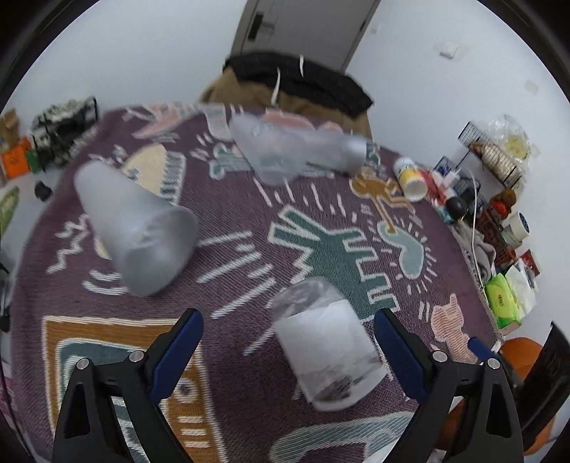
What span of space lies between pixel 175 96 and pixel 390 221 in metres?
1.657

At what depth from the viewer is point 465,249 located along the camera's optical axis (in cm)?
39.5

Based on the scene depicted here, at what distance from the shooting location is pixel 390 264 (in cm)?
30.0

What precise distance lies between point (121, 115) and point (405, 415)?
2.174 feet

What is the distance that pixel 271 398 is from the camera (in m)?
0.158

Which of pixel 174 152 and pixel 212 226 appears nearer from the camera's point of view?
pixel 212 226

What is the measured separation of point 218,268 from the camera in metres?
0.216

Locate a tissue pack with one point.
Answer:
(502, 303)

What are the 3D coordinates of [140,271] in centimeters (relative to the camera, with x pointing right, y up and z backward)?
(-11.3, -1.8, -14.2)

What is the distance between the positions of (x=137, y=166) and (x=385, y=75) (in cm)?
145.7

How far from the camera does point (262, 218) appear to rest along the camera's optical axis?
0.273 metres

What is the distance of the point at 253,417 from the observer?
144 mm

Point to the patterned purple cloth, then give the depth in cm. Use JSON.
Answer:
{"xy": [249, 270], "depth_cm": 22.5}

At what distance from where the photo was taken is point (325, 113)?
22.84 inches

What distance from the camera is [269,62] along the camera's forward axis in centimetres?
48.9

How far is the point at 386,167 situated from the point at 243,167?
384 mm

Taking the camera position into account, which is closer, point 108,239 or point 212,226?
point 108,239

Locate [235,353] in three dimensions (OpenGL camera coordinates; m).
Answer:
(-0.045, -0.093, -0.173)

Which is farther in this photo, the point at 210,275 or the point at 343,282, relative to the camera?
the point at 343,282

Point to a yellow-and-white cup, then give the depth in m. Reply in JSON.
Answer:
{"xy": [411, 180], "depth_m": 0.411}
